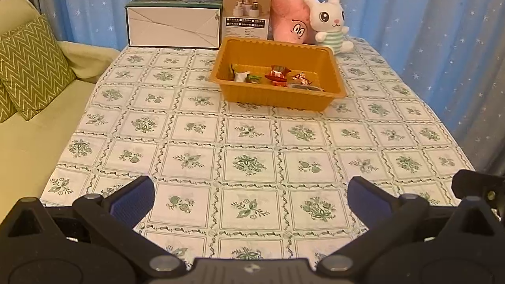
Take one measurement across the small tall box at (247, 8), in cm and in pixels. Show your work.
Physical size ≈ 13.3 cm
Edges: (222, 7), (270, 10)
Size in pixels = √((270 − 222)² + (10 − 7)²) = 48 px
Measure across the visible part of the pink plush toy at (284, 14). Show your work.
Physical size ≈ 11.5 cm
Edges: (270, 13), (309, 16)
Size in pixels = √((309 − 270)² + (16 − 13)²) = 39 px
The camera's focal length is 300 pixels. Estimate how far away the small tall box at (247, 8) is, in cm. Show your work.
Distance = focal length × physical size ÷ size in pixels = 300 × 13.3 ÷ 48 = 83.1 cm
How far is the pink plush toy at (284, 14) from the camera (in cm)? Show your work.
Distance = focal length × physical size ÷ size in pixels = 300 × 11.5 ÷ 39 = 88.5 cm
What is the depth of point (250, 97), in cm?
61.1
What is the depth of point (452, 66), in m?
1.043
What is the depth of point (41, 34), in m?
1.084
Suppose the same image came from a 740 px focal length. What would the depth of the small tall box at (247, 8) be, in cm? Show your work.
Distance = focal length × physical size ÷ size in pixels = 740 × 13.3 ÷ 48 = 205.0 cm
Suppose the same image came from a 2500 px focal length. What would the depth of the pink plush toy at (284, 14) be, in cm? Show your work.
Distance = focal length × physical size ÷ size in pixels = 2500 × 11.5 ÷ 39 = 737.2 cm
